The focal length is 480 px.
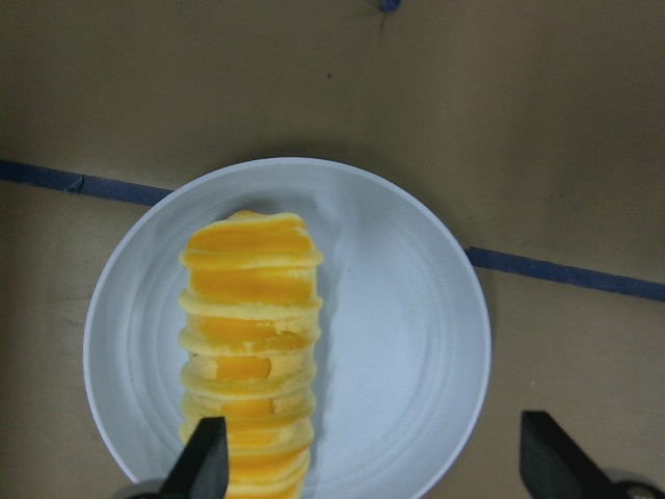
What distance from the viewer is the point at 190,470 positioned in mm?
115

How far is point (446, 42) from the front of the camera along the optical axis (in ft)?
0.816

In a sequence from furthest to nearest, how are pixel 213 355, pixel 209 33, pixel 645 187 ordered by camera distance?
pixel 645 187
pixel 209 33
pixel 213 355

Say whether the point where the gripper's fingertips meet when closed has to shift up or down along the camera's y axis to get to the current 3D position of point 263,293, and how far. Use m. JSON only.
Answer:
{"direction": "up", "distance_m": 0.038}

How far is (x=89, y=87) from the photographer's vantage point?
0.789 ft

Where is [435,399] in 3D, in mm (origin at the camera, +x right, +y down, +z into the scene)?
(55, 82, 263)

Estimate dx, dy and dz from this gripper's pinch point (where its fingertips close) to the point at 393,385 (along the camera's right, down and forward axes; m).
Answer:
(0.021, 0.018, 0.110)

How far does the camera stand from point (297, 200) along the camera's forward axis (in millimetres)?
244

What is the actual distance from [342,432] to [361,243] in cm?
10.7

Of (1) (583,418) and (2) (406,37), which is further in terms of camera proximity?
(1) (583,418)

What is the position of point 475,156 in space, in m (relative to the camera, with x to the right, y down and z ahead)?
(0.075, -0.050, 0.258)

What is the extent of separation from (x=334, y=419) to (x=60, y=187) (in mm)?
190

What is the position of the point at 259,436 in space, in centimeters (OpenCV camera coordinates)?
(-3.4, 8.5, 22.1)

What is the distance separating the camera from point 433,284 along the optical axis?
0.253 meters

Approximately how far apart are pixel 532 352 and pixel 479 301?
0.063 metres

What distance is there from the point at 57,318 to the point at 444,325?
20.5cm

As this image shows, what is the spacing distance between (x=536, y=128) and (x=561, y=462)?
190 mm

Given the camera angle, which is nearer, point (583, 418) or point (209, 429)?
point (209, 429)

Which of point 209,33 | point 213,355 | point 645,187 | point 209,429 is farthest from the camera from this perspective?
point 645,187

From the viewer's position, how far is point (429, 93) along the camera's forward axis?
0.252 meters

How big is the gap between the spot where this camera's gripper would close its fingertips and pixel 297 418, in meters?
0.077

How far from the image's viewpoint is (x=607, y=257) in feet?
0.887

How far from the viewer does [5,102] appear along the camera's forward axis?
0.239 meters

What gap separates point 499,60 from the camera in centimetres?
25.2

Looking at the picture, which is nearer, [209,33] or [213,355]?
[213,355]

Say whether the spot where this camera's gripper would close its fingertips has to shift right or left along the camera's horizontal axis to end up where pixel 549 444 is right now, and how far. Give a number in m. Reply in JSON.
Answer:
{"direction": "right", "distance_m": 0.044}
